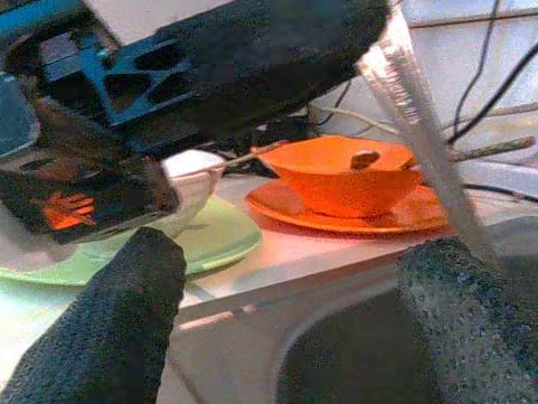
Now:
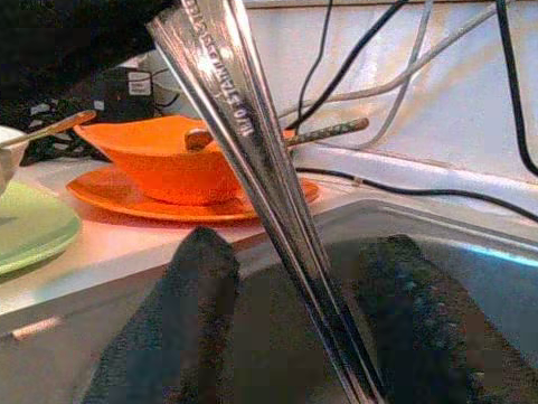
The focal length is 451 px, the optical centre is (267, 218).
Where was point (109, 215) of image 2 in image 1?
[277, 224]
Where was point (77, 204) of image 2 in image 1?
[253, 214]
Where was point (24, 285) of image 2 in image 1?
[221, 280]
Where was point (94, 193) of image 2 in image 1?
[266, 205]
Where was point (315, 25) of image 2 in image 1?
[476, 39]
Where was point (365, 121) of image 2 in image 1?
[533, 139]
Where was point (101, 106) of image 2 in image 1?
[264, 128]
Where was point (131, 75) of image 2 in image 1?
hidden
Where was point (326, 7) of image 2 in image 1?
[488, 21]
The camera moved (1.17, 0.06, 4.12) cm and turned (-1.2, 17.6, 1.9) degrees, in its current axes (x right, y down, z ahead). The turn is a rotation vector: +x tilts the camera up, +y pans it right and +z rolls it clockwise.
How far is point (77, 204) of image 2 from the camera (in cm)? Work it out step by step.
Match in image 1: (253, 214)
Lens distortion: small
With the camera's turn undone = (253, 214) rotated by (1.2, -17.6, -1.9) degrees = (108, 207)
Parallax in x = 108 - 77 = 31 px
Pixels from centre = 108 - 267 = -159 px
Depth = (focal length * move right - pixels from centre * move ahead) / parallax = (451 * 1.17 - (-159) * 4.12) / 31 = (527.67 - (-655.08)) / 31 = 1182.75 / 31 = 38.2 cm
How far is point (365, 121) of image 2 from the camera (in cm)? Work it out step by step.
Match in image 1: (533, 139)
Lens distortion: small
With the camera's turn undone = (533, 139) rotated by (1.2, -17.6, -1.9) degrees = (369, 133)
Parallax in y = 133 - 121 = 12 px
Pixels from centre = 133 - 218 = -85 px
Depth = (focal length * move down - pixels from centre * move ahead) / parallax = (451 * 0.06 - (-85) * 4.12) / 12 = (27.06 - (-350.2)) / 12 = 377.26 / 12 = 31.4 cm
